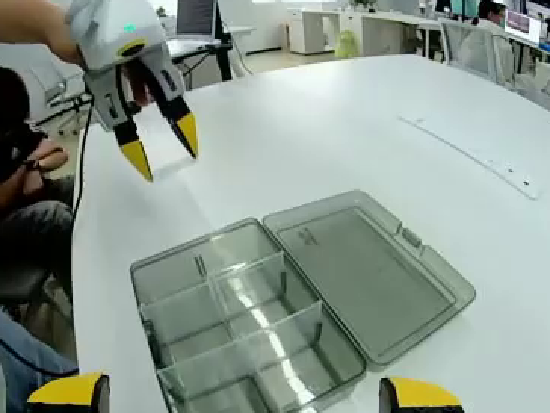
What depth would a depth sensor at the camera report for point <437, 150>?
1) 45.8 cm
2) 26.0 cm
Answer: 1)
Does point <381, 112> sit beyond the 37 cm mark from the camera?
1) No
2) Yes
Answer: 2)
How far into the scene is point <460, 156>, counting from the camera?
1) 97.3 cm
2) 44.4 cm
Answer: 2)
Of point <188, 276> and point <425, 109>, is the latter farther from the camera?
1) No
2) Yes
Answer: 2)
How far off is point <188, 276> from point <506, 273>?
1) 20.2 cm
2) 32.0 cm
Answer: 2)
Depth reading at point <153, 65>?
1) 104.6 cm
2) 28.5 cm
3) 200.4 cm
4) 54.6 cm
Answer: 2)
